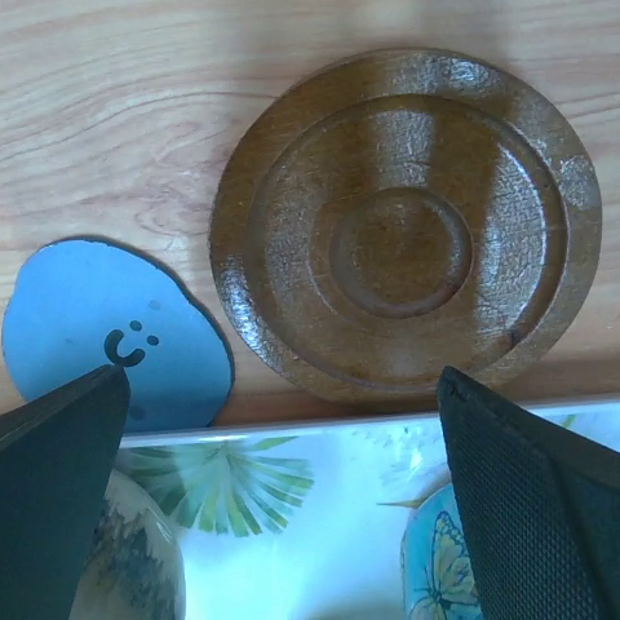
The gripper lines up with the grey-blue coaster at (100, 309) by moving to the left.
Considering the brown coaster at (404, 235) and the tray at (289, 500), the object closer to the gripper's fingertips is the brown coaster.
Along the image's vertical axis, the tray at (289, 500) is displaced from the grey-blue coaster at (100, 309) in this direction: down.
